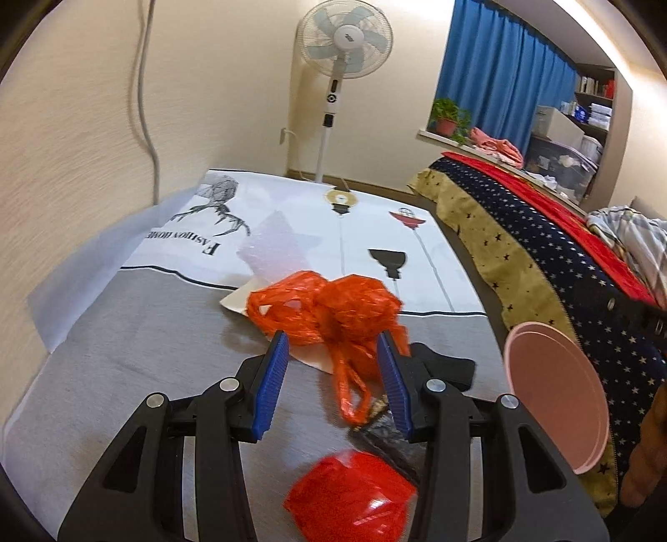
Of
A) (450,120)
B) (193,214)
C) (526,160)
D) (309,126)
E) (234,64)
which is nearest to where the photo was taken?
(193,214)

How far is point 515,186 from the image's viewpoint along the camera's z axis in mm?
559

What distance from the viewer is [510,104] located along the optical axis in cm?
154.3

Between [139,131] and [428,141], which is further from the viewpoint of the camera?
[428,141]

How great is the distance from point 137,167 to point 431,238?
47.4 cm

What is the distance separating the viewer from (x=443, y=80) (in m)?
1.553

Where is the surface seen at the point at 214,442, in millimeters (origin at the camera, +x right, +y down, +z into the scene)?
(-31, 44, 51)

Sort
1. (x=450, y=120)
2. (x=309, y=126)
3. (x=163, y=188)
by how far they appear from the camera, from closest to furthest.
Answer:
(x=163, y=188) → (x=309, y=126) → (x=450, y=120)

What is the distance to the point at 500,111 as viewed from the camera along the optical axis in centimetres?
158.9

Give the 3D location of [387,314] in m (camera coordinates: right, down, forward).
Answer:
(0.039, 0.031, 0.183)

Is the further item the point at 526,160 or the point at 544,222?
the point at 526,160

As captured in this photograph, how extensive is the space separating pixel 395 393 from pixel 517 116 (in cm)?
271.4

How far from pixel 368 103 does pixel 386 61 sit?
0.294 metres

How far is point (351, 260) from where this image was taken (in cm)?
33.6

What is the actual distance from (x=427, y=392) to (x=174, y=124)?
44.4 centimetres

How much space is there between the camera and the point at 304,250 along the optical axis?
339 millimetres

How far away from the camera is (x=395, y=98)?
119.5 cm

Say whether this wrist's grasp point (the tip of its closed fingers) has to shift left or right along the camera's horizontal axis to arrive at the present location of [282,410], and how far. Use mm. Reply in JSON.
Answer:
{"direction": "left", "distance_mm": 37}

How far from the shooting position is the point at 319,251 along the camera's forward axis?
340 millimetres

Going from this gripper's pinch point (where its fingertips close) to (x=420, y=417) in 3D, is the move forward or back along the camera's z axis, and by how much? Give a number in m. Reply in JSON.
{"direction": "back", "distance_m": 0.065}

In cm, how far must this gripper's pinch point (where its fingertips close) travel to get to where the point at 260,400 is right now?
6.2

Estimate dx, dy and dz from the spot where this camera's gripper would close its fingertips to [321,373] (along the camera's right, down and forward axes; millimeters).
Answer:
(-10, 48, 68)

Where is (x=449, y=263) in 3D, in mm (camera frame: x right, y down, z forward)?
(179, -13, 369)

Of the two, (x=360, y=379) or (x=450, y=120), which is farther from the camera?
(x=450, y=120)

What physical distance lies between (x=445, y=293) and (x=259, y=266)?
231mm

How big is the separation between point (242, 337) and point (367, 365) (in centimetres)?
10.8

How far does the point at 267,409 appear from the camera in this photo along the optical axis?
7.8cm
